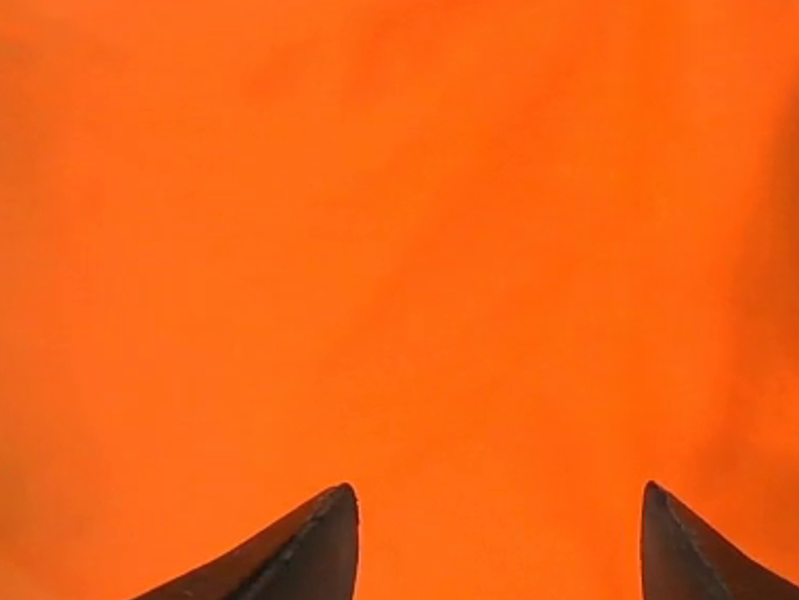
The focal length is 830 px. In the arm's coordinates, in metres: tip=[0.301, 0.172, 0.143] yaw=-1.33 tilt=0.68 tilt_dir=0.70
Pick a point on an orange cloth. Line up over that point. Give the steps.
Orange cloth: pixel (487, 215)
Going straight down, the gripper lands at: (643, 361)
Offset right in the picture ≈ -0.052 m
Offset up in the picture ≈ 0.045 m
Picture right, in the arm's axes = (cos(yaw), sin(yaw)) = (cos(-1.33), sin(-1.33)) = (0.238, -0.971)
Picture up, in the arm's axes = (-sin(yaw), cos(yaw)) = (0.971, 0.238)
Move = offset right × picture right + offset up × picture up = -0.052 × (0.238, -0.971) + 0.045 × (0.971, 0.238) = (0.031, 0.061) m
Goal = tip + move = (0.301, 0.172) + (0.031, 0.061) = (0.332, 0.233) m
Length of the move = √(0.031² + 0.061²) = 0.068 m
Lined up before moving (within 0.02 m)? 0.068 ≥ 0.02, so no
